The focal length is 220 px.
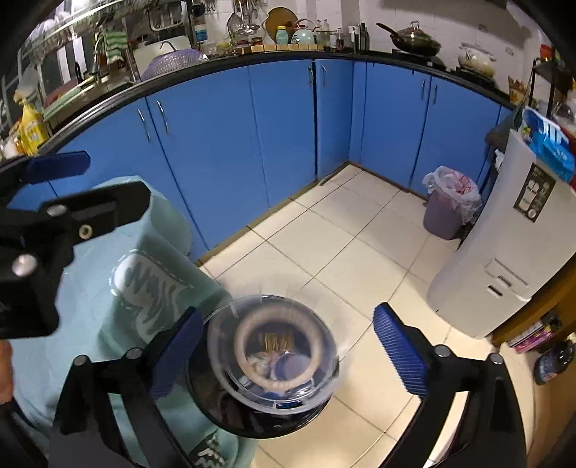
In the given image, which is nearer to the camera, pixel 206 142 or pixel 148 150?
pixel 148 150

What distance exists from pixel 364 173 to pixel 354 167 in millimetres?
96

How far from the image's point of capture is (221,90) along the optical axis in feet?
1.917

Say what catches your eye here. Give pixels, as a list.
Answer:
- clear plastic bowl (273,359)

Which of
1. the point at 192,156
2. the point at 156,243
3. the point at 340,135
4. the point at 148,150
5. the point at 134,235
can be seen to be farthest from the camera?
the point at 340,135

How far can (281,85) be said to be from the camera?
0.726 m

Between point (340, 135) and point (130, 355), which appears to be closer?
point (130, 355)

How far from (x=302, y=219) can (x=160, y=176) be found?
0.704 metres

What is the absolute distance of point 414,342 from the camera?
72mm

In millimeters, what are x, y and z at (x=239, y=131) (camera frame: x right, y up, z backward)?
(-180, 422, -735)

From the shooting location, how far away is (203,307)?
39.1cm

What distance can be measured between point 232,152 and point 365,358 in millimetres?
881

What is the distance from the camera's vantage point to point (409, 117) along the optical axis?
0.892 meters

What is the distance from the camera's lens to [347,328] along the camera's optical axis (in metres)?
0.727

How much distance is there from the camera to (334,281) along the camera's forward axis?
0.863 meters

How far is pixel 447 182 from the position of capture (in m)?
0.803

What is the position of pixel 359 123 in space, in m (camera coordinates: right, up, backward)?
(0.439, 0.737, -1.155)

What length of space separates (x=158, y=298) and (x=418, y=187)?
4.422 feet
